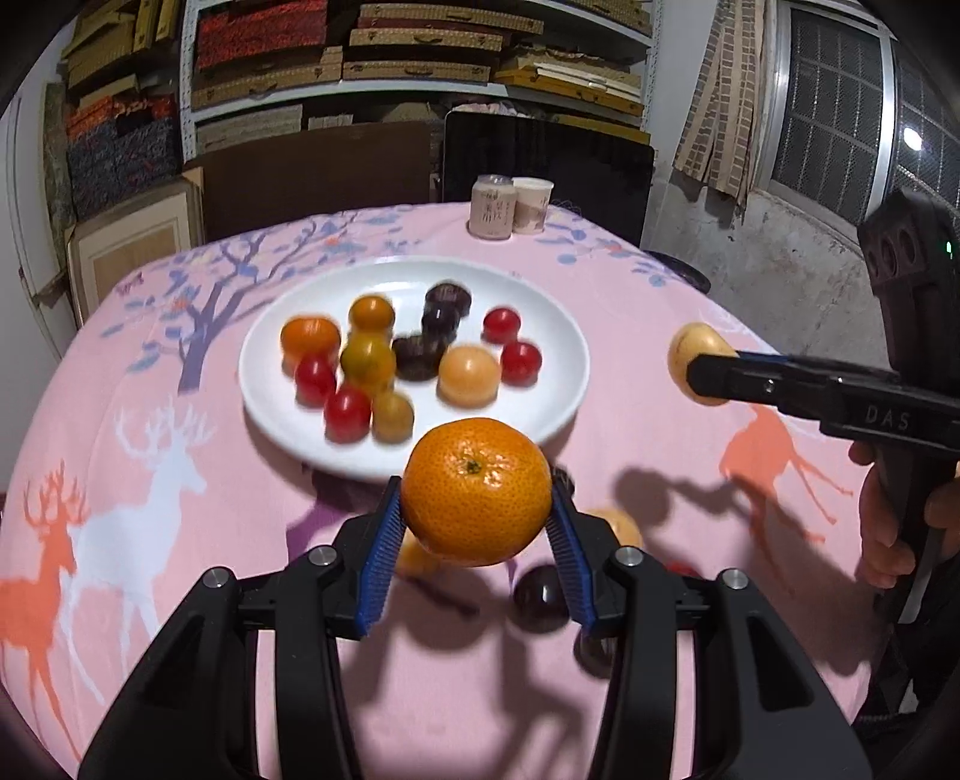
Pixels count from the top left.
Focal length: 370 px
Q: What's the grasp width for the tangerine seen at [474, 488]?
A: roughly 4.4 centimetres
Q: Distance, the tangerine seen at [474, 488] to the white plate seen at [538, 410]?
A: Best guess: 15.8 centimetres.
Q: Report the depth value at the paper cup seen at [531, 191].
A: It's about 48.7 centimetres away.
